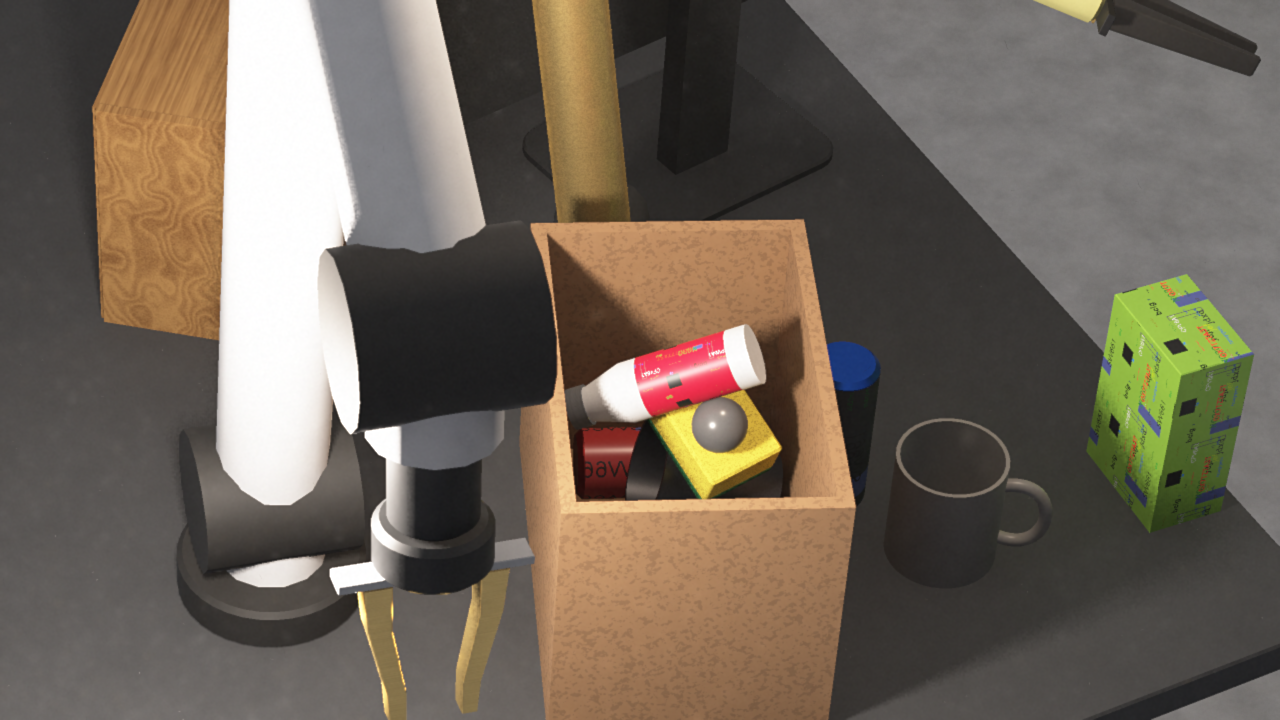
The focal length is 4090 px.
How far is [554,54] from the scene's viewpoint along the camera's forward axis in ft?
9.755

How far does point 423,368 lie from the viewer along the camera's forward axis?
224.5 cm

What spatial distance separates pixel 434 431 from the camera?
2.286 metres

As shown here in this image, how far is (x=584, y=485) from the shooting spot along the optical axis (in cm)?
303.6

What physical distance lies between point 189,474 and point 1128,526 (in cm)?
71.2

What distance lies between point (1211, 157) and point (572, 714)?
69.61 inches

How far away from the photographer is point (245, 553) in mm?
2889

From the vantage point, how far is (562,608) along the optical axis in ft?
9.209

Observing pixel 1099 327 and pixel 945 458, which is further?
pixel 1099 327

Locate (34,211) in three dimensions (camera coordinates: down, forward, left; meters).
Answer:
(-0.119, 3.279, 0.486)

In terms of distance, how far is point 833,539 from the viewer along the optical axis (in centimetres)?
278.5

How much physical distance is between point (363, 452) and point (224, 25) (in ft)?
1.134

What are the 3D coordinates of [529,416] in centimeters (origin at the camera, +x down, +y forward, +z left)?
(4.2, 300.8, 8.1)

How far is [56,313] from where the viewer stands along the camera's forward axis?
3191 millimetres

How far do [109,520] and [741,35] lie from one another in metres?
0.784

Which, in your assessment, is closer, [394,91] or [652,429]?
[394,91]

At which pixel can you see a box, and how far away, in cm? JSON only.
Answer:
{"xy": [1169, 402], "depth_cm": 299.7}

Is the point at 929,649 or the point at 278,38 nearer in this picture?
the point at 278,38

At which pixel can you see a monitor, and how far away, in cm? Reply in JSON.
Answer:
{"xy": [670, 118], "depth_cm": 331.6}
